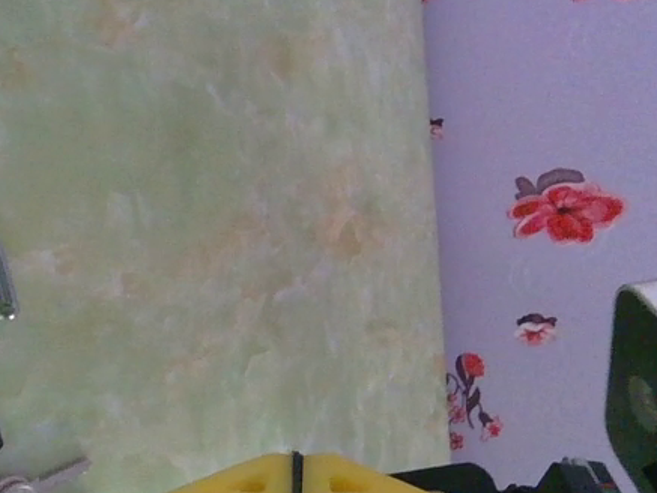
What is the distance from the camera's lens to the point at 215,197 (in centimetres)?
26.3

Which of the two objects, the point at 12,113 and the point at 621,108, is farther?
the point at 621,108

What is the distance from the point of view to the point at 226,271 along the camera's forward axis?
0.266 metres

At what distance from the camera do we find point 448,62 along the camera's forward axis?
29.19 inches

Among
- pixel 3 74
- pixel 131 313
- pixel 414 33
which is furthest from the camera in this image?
pixel 414 33

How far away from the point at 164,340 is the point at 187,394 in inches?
1.02

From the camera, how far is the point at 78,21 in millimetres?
194

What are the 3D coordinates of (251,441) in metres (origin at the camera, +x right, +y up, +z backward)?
(-0.036, -0.091, -0.273)

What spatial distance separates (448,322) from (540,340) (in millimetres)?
105

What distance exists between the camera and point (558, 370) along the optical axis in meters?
0.677

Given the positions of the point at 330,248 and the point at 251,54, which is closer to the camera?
the point at 251,54

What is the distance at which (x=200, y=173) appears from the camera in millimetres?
253

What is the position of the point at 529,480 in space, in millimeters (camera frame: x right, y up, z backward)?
(230, -268, -681)

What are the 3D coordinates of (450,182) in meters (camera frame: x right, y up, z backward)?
(0.147, 0.077, -0.732)

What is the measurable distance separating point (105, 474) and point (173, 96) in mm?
146

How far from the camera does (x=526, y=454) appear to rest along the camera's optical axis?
68.4 centimetres

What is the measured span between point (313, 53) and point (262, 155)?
0.110 m

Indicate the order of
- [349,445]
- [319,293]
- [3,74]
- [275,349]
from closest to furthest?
1. [3,74]
2. [275,349]
3. [319,293]
4. [349,445]

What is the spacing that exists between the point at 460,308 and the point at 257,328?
47.3 cm

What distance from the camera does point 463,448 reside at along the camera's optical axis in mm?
709

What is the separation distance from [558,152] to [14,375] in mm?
651

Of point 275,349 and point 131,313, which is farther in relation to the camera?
point 275,349

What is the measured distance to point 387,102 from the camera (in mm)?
536
